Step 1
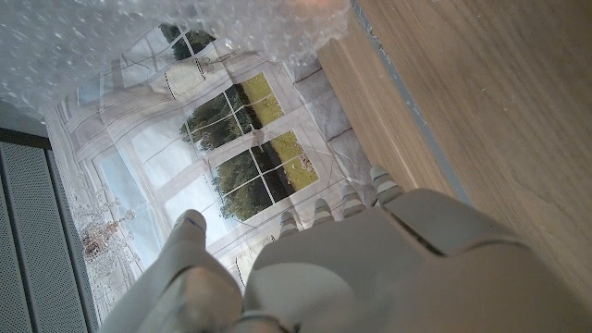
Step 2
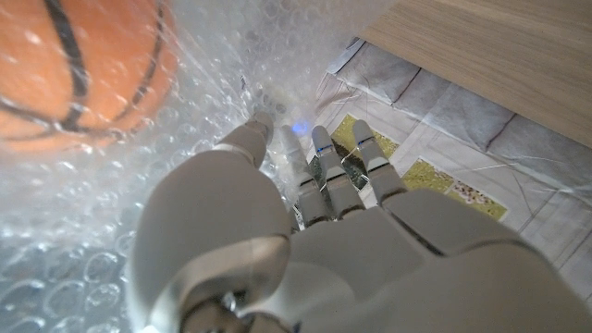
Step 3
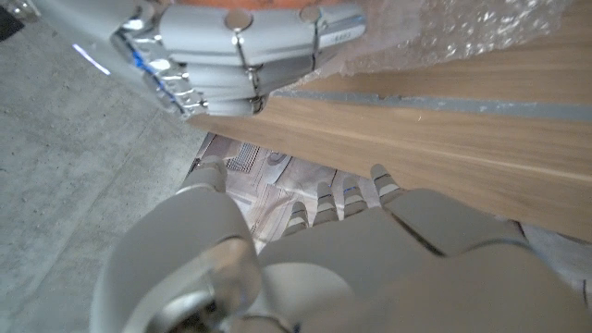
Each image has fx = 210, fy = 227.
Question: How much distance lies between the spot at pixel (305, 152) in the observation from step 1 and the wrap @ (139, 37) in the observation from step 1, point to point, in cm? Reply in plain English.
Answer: approx 70.3 centimeters

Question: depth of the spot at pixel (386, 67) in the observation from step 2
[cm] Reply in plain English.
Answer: 49.1 centimeters or so.

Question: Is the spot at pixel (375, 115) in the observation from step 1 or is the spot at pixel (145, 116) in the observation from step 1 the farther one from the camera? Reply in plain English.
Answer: The spot at pixel (145, 116) in the observation from step 1 lies farther out.

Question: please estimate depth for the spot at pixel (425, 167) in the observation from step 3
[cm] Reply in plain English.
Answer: Roughly 35.0 centimeters.

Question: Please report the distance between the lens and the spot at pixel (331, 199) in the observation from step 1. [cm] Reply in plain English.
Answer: Roughly 49.7 centimeters from the viewpoint.

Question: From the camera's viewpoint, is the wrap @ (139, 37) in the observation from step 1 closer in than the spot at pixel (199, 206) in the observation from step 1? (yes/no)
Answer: No.

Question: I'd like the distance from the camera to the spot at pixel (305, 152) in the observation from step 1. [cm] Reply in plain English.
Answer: Maybe 52.8 centimeters.

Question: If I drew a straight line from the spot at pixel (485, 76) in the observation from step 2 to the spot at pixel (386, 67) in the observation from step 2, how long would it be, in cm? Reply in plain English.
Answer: My estimate is 19.9 centimeters.

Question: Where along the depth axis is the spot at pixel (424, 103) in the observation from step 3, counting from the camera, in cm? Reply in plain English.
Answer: Its depth is about 24.1 centimeters.

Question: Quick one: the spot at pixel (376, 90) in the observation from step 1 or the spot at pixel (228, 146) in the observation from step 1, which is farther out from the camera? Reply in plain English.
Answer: That's the spot at pixel (228, 146) in the observation from step 1.

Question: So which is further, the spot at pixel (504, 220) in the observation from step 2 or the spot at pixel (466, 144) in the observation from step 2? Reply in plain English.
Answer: That's the spot at pixel (466, 144) in the observation from step 2.

